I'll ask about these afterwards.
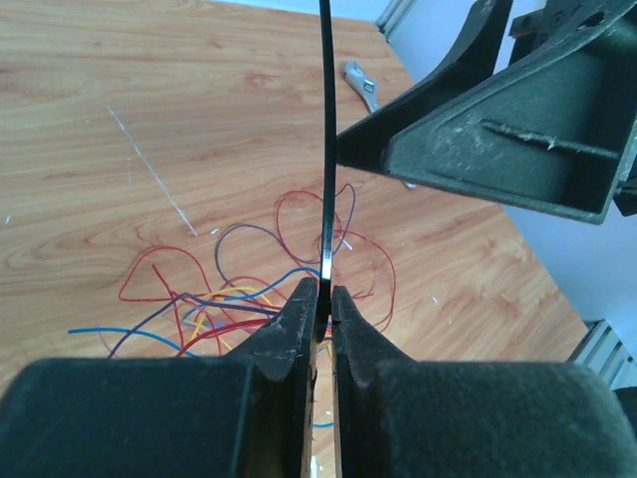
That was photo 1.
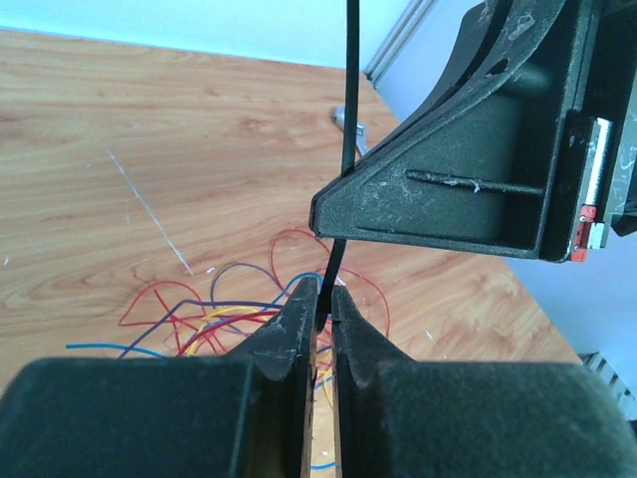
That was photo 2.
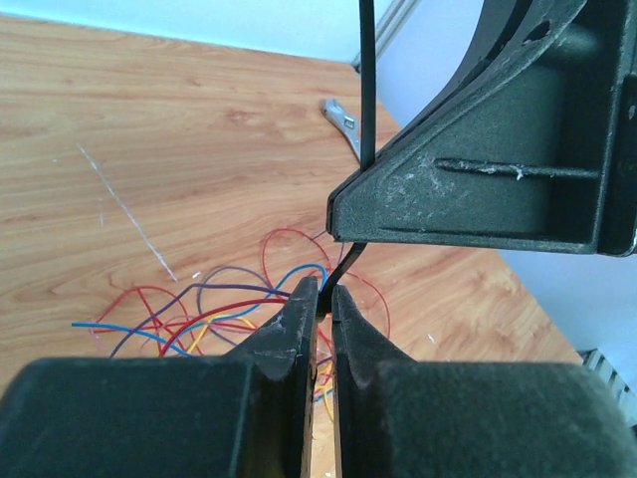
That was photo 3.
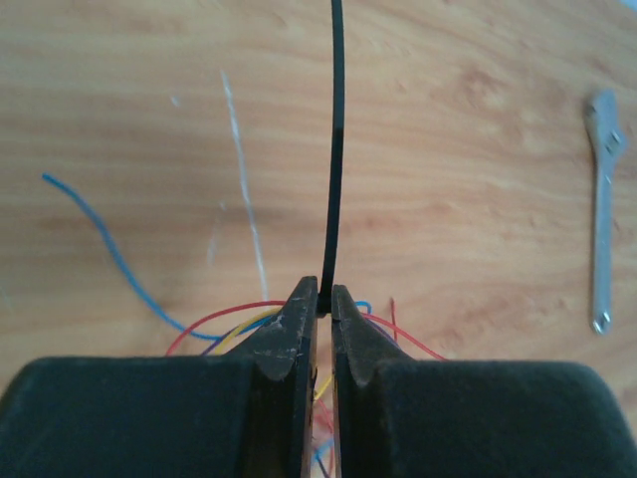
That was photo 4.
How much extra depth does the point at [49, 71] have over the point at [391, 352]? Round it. About 7 cm.
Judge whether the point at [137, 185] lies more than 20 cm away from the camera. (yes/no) no
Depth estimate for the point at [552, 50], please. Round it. Close to 37 cm.
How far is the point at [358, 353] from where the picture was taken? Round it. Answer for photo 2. 8 cm from the camera.
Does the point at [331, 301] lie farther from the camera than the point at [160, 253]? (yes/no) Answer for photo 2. no
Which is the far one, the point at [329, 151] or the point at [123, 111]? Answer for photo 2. That would be the point at [329, 151].
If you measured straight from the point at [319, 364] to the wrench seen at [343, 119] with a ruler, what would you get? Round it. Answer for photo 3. 58 cm or so.
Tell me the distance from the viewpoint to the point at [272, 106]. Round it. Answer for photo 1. It's about 52 cm away.
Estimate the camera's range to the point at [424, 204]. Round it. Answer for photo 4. Roughly 26 cm from the viewpoint.
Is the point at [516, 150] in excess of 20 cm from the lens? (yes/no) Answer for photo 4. yes
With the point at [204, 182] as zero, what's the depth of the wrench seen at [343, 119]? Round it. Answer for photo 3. Roughly 21 cm.
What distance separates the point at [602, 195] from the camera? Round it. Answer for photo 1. About 13 cm from the camera.
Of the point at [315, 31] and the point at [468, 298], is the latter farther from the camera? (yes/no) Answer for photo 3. no
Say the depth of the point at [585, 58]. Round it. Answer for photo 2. Around 13 cm.
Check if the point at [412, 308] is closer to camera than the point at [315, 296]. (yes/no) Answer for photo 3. no
